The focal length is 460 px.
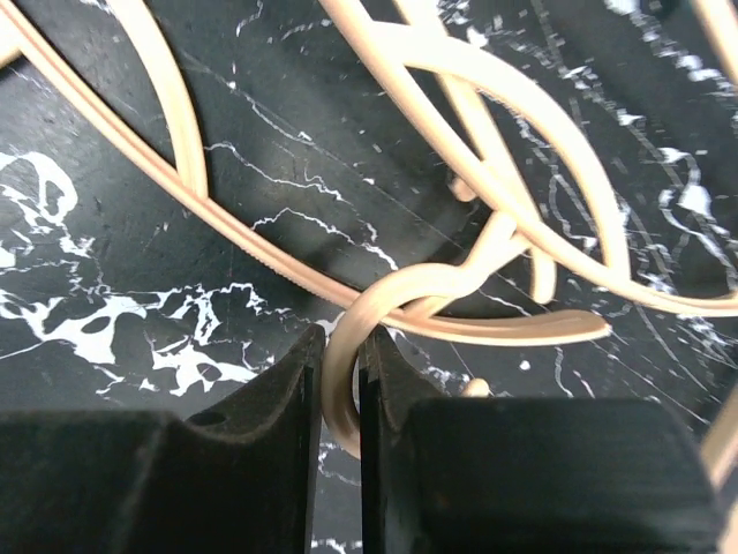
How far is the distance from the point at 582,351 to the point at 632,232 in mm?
64

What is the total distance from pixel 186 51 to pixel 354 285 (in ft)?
0.33

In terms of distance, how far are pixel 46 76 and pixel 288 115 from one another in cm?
7.3

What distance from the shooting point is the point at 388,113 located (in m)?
0.17

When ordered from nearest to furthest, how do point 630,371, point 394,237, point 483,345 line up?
1. point 394,237
2. point 483,345
3. point 630,371

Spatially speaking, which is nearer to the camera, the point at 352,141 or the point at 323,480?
the point at 352,141

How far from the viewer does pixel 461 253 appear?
0.20 meters

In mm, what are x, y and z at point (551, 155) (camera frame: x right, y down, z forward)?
(80, -55, 198)

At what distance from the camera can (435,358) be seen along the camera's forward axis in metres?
0.20

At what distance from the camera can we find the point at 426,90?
0.17m

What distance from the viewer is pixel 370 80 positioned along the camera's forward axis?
0.17m

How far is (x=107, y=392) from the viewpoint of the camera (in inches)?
6.58

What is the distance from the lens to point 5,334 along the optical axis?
0.502 feet

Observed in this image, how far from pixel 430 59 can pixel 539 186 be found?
0.10m

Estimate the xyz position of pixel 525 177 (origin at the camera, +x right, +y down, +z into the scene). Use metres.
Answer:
(0.068, -0.045, 0.197)

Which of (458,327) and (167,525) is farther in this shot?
(458,327)

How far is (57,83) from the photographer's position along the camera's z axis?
0.436 ft
